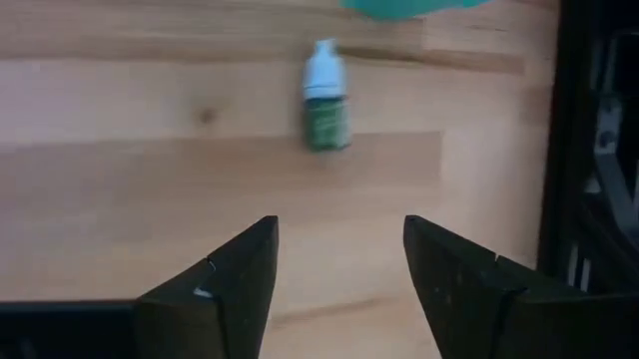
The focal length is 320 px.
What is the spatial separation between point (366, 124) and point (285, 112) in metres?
0.043

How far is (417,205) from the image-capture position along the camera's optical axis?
0.185m

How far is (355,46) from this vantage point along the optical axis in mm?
159

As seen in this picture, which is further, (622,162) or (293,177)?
(622,162)

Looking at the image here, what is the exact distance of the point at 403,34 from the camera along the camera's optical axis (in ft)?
0.546

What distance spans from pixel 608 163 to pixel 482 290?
18.3cm

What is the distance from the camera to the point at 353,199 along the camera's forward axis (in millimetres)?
172

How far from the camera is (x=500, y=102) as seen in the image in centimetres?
19.3

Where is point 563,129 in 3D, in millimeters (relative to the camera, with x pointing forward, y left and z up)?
(202, -155, 30)

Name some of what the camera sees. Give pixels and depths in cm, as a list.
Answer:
- green vial (324,105): 15.4 cm

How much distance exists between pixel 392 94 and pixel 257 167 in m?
0.080

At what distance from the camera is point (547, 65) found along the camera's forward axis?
19.9cm

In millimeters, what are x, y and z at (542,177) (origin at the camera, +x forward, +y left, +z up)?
(213, -148, 0)

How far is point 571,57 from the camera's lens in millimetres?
195

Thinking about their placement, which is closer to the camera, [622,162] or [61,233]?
[61,233]

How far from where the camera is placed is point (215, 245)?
15.3cm

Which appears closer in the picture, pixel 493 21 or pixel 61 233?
pixel 61 233

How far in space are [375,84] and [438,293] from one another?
0.364 feet
